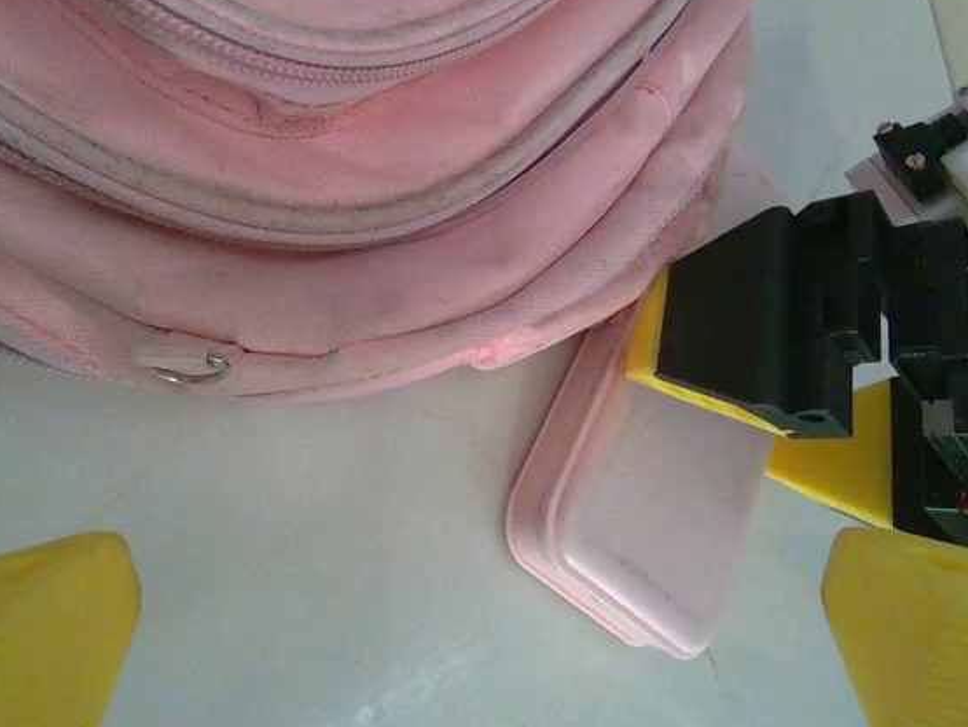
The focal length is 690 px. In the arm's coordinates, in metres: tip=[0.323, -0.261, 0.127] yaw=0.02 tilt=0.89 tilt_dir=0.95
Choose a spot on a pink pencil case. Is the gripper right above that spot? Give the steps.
Pink pencil case: at (650, 547)
Going straight down, the gripper lands at: (232, 521)
Error right in the image: about 0.132 m
Error up in the image: about -0.014 m
Image right, in the arm's axes = (cos(yaw), sin(yaw)) = (cos(0.02), sin(0.02)) = (1.000, 0.020)
Image up, in the arm's axes = (-sin(yaw), cos(yaw)) = (-0.020, 1.000)
Move = error right * image right + error up * image up = 0.132 * (1.000, 0.020) + (-0.014) * (-0.020, 1.000) = (0.132, -0.011) m
New position = tip + move = (0.323, -0.261) + (0.132, -0.011) = (0.455, -0.272) m
Length of the move = sqrt(0.132^2 + (-0.011)^2) = 0.132 m
Lined up (within 0.02 m)? 0.132 >= 0.02, so no
